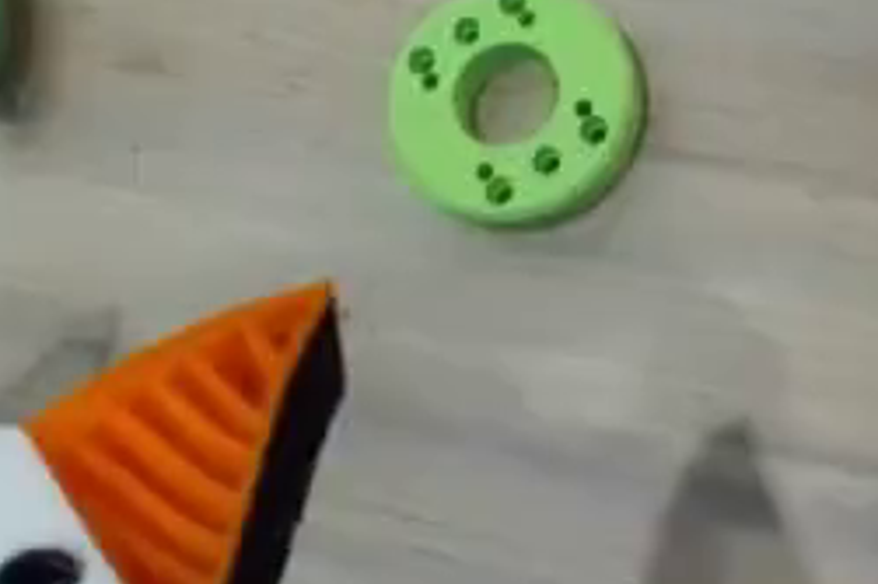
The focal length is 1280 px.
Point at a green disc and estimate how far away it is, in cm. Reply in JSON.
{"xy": [501, 183], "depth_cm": 43.7}
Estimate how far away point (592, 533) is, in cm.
42.3
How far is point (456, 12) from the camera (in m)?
0.45
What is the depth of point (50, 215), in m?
0.50
